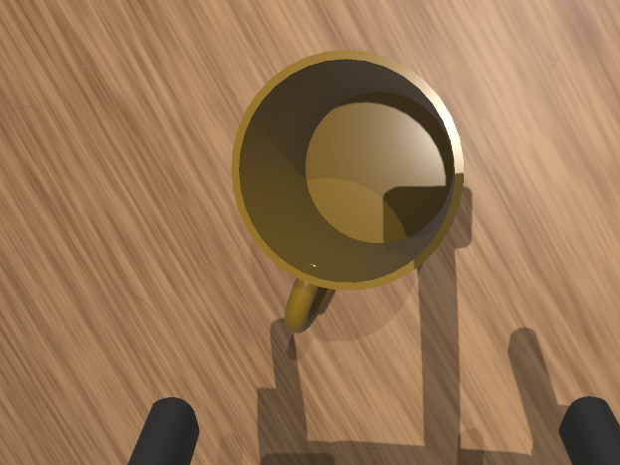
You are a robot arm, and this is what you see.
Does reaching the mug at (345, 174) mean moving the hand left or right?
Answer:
My answer: left.
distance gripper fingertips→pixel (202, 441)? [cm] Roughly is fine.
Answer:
21 centimeters, roughly.
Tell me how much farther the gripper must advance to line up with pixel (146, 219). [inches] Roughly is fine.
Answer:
About 6 inches, forward only.
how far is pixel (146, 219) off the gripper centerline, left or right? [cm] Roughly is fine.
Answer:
13 centimeters to the left, approximately.
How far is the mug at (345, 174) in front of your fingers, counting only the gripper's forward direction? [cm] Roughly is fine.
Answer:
Roughly 14 centimeters ahead of the tips.
